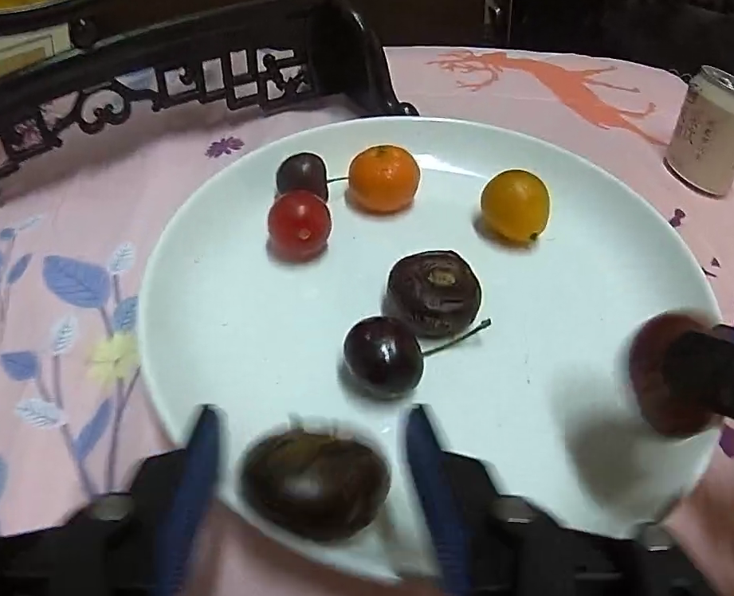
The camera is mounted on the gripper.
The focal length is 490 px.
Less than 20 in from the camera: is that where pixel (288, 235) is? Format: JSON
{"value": true}
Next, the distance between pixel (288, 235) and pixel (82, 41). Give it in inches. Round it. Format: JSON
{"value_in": 7}
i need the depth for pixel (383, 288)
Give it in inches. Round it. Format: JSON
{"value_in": 9}
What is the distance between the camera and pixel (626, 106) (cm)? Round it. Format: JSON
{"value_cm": 41}
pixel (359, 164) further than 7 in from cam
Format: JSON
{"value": true}
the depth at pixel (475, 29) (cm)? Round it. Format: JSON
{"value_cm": 94}
